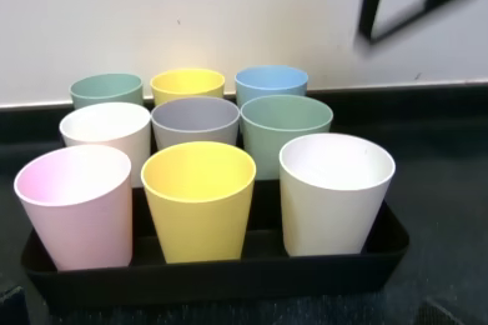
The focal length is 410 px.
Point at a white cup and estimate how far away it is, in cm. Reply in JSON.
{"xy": [336, 166], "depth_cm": 29.6}
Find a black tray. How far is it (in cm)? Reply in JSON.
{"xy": [270, 275], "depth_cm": 27.2}
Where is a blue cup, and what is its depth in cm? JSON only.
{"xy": [270, 79], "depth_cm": 44.5}
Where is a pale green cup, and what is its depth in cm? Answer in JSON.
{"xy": [283, 116], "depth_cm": 37.1}
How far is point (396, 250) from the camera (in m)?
0.281
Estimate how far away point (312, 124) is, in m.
0.352
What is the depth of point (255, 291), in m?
0.281
